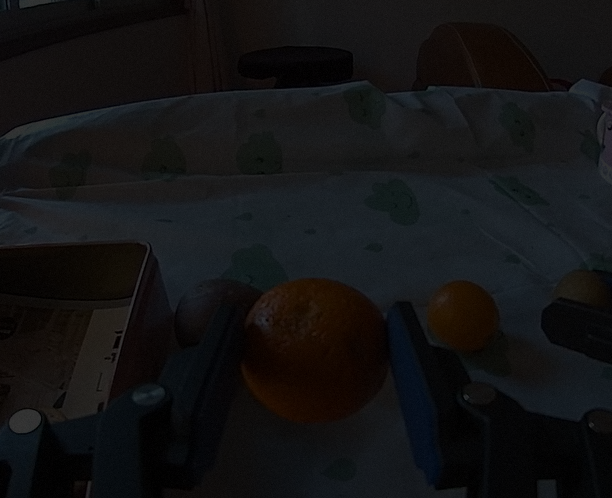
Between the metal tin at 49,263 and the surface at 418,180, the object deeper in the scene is the surface at 418,180.
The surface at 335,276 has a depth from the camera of 27cm.
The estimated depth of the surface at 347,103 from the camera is 42cm.
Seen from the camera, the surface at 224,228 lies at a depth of 31cm.
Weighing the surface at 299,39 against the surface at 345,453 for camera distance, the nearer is the surface at 345,453.
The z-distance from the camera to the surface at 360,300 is 12cm.
